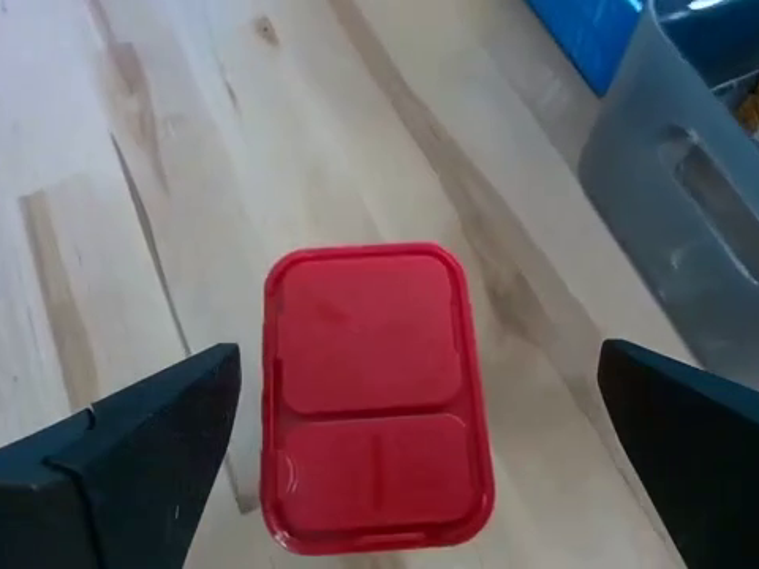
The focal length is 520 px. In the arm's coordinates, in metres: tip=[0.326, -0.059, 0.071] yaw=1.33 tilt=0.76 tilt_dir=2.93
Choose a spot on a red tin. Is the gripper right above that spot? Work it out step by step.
Red tin: pixel (375, 395)
Going straight down, the gripper lands at: (434, 371)
Gap right in the image ≈ -0.012 m
Gap up in the image ≈ -0.005 m
Image right, in the arm's axes = (cos(yaw), sin(yaw)) = (cos(1.33), sin(1.33)) = (0.238, 0.971)
Image up, in the arm's axes = (-sin(yaw), cos(yaw)) = (-0.971, 0.238)
Move = gap right × image right + gap up × image up = -0.012 × (0.238, 0.971) + (-0.005) × (-0.971, 0.238) = (0.002, -0.013) m
New position = tip + move = (0.326, -0.059) + (0.002, -0.013) = (0.328, -0.072) m
Length of the move = √(0.002² + (-0.013)²) = 0.013 m
Lined up (within 0.02 m)? 0.013 < 0.02, so yes
